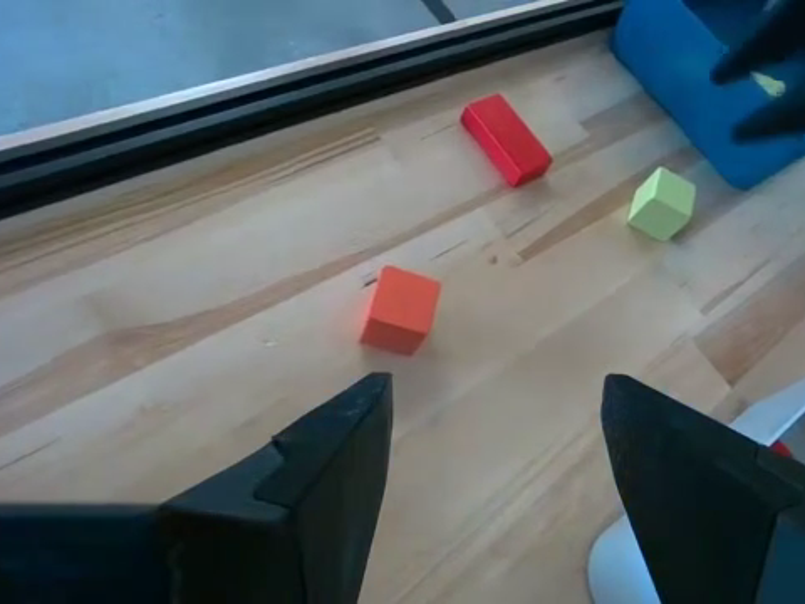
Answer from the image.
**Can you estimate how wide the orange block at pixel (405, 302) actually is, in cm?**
2.9 cm

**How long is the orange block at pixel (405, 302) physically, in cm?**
4.1 cm

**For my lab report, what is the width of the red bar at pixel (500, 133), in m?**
0.033 m

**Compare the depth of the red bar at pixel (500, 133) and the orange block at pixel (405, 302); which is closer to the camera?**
the orange block

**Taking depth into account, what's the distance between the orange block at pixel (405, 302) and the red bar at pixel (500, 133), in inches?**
6.0 in

